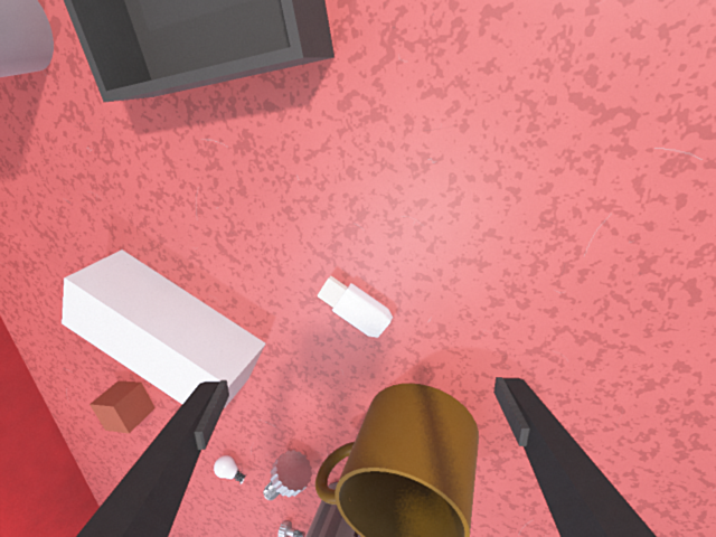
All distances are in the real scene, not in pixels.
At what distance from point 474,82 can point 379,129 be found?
58 mm

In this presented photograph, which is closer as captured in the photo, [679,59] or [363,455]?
[679,59]

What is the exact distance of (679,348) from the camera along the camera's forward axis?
24.0cm

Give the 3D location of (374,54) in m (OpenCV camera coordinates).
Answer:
(0.009, -0.118, 0.224)

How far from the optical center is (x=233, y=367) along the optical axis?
32.2 centimetres

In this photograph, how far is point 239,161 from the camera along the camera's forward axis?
0.282 m

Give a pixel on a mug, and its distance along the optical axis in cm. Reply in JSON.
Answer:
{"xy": [414, 449], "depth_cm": 26.4}

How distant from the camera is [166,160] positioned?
0.302m

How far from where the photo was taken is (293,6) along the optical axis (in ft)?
0.617

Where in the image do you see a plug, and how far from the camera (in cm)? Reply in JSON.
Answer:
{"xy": [356, 307], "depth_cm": 29.0}

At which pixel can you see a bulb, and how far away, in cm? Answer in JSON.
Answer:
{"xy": [228, 469], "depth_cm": 43.7}

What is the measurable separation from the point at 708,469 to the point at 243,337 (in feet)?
1.142

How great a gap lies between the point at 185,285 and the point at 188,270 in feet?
0.060

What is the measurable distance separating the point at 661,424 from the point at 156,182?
39.6 centimetres

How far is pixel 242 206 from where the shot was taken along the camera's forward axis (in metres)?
0.298

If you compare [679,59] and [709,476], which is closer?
[679,59]

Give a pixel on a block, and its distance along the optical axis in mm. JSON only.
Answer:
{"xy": [157, 327], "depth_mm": 319}

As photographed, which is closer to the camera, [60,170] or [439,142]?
[439,142]

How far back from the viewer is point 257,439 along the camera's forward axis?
0.421 meters

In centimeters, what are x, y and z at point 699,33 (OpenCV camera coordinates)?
(14.9, -10.3, 17.7)

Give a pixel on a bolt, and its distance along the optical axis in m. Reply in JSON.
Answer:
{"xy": [289, 476], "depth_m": 0.384}

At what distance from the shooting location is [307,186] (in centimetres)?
27.3
